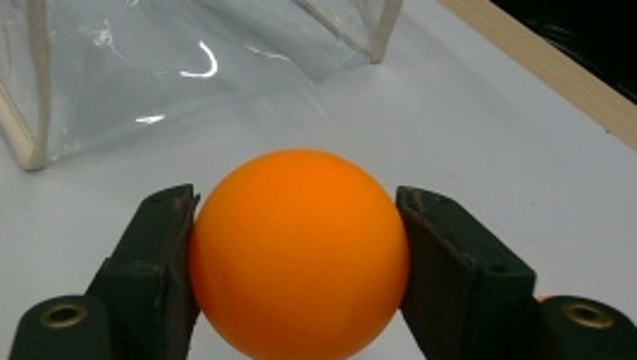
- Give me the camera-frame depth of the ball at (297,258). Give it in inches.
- 2.8 inches
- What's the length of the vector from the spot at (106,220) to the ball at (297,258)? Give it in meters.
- 0.181 meters
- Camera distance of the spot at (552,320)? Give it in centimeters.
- 7.0 centimeters
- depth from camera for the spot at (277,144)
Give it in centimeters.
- 28.7 centimeters
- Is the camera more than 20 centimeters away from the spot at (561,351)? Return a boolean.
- False
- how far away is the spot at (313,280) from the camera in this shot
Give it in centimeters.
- 7.1 centimeters
